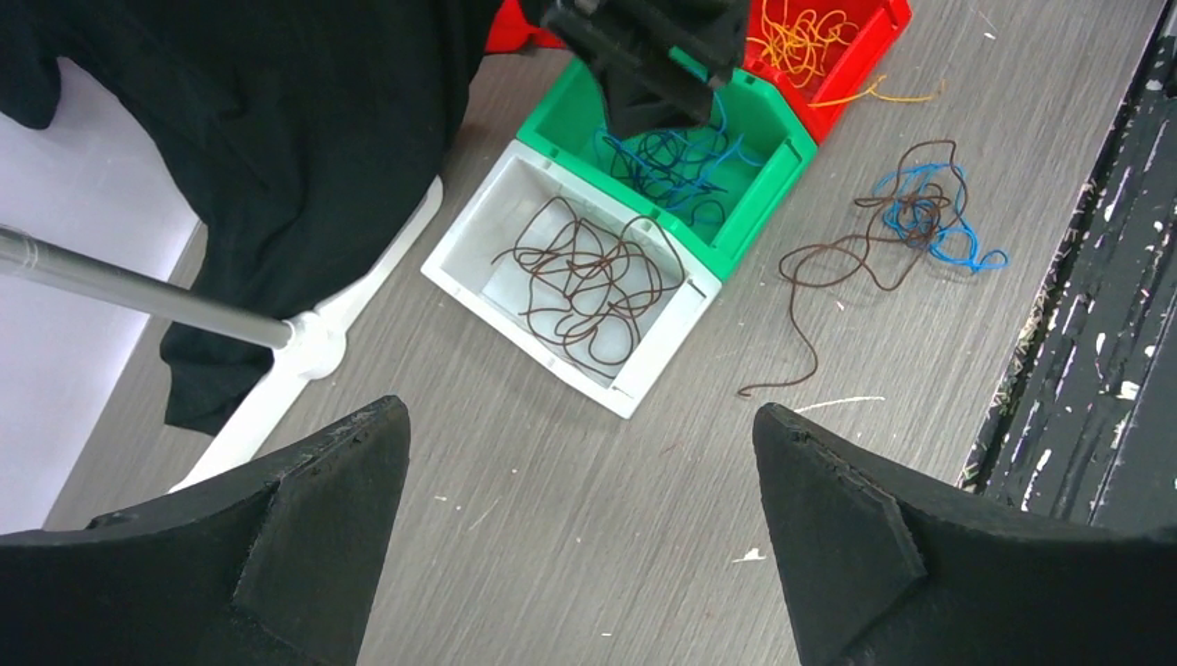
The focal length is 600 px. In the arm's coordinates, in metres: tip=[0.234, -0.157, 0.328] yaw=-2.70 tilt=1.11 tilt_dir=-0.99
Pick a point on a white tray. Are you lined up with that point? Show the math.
White tray: pixel (529, 179)
Spot straight below the gripper: (696, 448)
Offset right in the image ≈ -0.114 m
Offset up in the image ≈ 0.202 m
Image right, in the arm's axes = (cos(yaw), sin(yaw)) = (cos(-2.70), sin(-2.70)) = (-0.904, -0.427)
Image up, in the arm's axes = (-sin(yaw), cos(yaw)) = (0.427, -0.904)
Move = offset right · image right + offset up · image up = -0.114 · (-0.904, -0.427) + 0.202 · (0.427, -0.904) = (0.189, -0.134) m
New position = tip + move = (0.234, -0.157) + (0.189, -0.134) = (0.423, -0.291) m
Length of the move = √(0.189² + (-0.134)²) = 0.232 m
Lined up (within 0.02 m)? 0.232 ≥ 0.02, so no
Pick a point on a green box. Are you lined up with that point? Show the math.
Green box: pixel (561, 128)
Spot straight below the gripper: (696, 448)
Offset right in the image ≈ -0.089 m
Offset up in the image ≈ 0.241 m
Image right, in the arm's axes = (cos(yaw), sin(yaw)) = (cos(-2.70), sin(-2.70)) = (-0.904, -0.427)
Image up, in the arm's axes = (-sin(yaw), cos(yaw)) = (0.427, -0.904)
Move = offset right · image right + offset up · image up = -0.089 · (-0.904, -0.427) + 0.241 · (0.427, -0.904) = (0.183, -0.180) m
New position = tip + move = (0.234, -0.157) + (0.183, -0.180) = (0.417, -0.337) m
Length of the move = √(0.183² + (-0.180)²) = 0.257 m
Lined up (within 0.02 m)? 0.257 ≥ 0.02, so no
